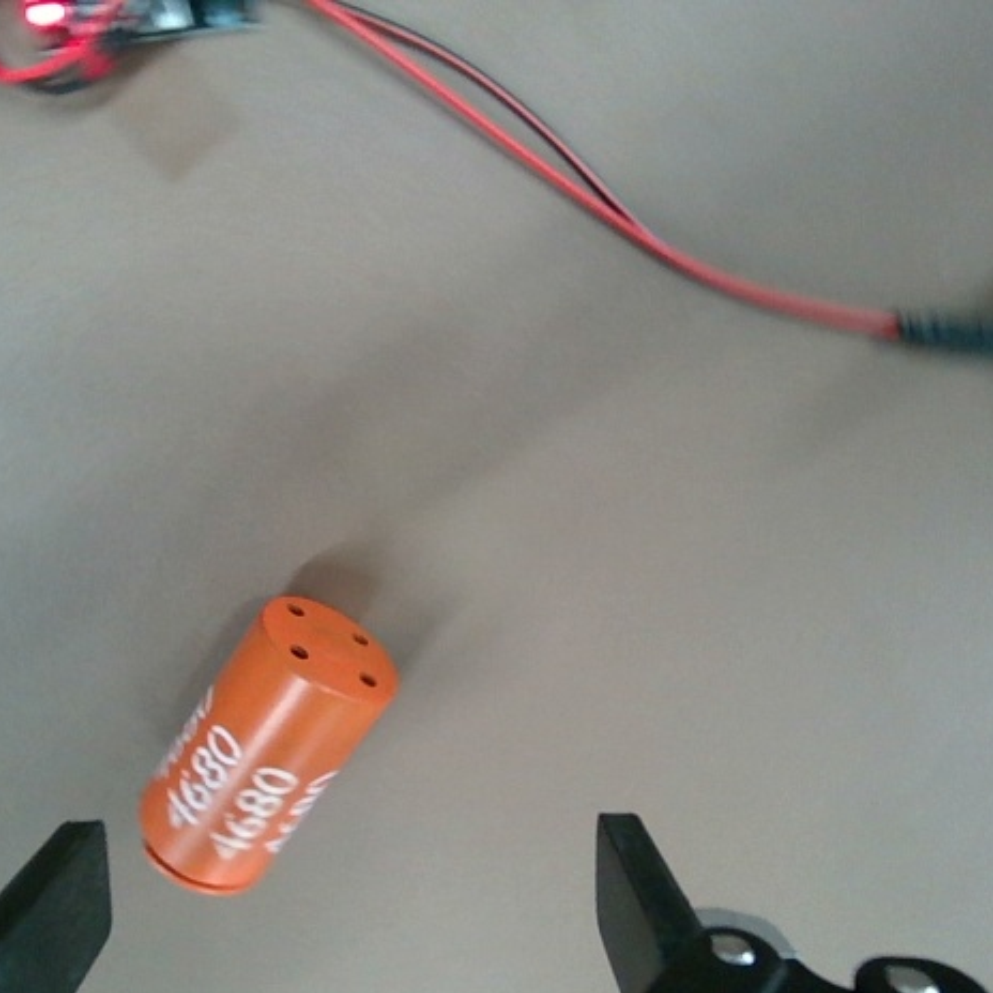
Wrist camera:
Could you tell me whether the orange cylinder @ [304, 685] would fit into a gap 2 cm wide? No
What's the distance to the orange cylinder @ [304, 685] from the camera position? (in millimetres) 217 mm
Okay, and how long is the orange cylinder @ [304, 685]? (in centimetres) 8.8 cm
